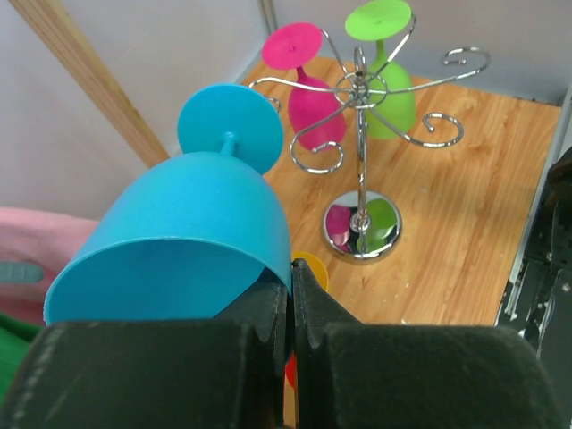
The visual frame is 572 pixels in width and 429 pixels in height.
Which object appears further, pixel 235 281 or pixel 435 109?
pixel 435 109

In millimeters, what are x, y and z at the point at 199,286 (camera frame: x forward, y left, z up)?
(162, 43, -32)

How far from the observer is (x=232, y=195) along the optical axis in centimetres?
12.3

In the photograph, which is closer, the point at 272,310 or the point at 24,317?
the point at 272,310

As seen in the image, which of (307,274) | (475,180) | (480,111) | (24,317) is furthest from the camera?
(480,111)

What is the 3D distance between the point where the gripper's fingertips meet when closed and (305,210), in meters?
0.541

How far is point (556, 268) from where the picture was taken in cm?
54.7

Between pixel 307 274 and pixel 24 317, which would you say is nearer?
pixel 307 274

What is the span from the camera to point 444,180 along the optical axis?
0.667 meters

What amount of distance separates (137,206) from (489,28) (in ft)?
2.743

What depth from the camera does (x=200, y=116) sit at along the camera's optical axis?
0.771 feet

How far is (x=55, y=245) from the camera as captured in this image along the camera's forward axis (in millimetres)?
261

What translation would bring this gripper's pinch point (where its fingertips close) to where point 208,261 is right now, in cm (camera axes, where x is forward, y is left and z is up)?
(1.5, 3.8, -0.2)

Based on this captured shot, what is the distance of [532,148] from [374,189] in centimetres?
31.3

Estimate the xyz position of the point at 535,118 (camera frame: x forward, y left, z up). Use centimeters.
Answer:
(69.9, -49.5, 20.1)

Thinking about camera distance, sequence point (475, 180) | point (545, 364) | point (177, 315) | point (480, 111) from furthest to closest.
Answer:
point (480, 111), point (475, 180), point (545, 364), point (177, 315)

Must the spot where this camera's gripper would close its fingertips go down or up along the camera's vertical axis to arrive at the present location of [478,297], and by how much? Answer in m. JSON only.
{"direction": "down", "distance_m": 0.109}

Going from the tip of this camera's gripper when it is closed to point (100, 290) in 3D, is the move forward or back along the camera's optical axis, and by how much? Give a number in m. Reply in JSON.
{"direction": "back", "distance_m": 0.018}

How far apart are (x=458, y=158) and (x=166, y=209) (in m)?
0.696

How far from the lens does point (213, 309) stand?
161 mm

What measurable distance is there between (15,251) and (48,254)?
20 millimetres

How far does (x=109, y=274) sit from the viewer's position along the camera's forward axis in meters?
0.135

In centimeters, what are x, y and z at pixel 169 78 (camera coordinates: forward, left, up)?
(75.5, 26.6, 30.3)

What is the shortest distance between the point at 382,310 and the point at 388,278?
0.057 metres

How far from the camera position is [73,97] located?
596 mm

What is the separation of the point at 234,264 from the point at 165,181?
0.190 ft

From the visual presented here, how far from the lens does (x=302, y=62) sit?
397 mm
